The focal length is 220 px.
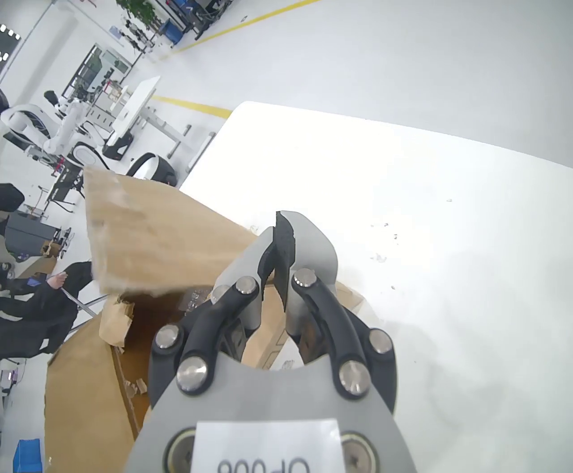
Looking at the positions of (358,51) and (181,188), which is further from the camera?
(358,51)

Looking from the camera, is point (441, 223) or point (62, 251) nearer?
point (441, 223)

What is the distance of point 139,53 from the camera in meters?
5.435

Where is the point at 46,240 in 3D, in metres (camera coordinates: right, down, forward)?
(-4.423, 0.193, 3.883)

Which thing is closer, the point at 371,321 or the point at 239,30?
the point at 371,321

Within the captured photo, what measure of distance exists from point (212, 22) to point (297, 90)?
414.8 cm

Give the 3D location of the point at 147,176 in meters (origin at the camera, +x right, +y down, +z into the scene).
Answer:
(-1.213, -0.496, 1.981)

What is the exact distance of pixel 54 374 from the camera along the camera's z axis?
0.285 m

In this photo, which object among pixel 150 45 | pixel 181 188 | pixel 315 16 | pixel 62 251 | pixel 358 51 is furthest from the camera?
pixel 150 45

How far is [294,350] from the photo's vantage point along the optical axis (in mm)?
280

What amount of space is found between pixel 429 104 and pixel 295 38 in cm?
155.5

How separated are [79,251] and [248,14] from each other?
14.310ft

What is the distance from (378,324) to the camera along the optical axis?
0.247 m

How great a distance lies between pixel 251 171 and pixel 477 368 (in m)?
0.481

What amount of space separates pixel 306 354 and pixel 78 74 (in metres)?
7.750

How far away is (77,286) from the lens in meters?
1.600

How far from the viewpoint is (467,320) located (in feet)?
0.654

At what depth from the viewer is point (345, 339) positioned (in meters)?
0.066

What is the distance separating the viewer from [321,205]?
1.150ft

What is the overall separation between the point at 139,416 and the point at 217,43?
4373mm

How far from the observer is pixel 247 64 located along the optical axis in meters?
2.221

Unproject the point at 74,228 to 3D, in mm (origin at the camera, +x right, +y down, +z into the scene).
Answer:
(-3922, -37, 3986)

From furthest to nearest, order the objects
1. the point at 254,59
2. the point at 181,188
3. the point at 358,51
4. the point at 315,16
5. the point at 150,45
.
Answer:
the point at 150,45 → the point at 254,59 → the point at 315,16 → the point at 358,51 → the point at 181,188
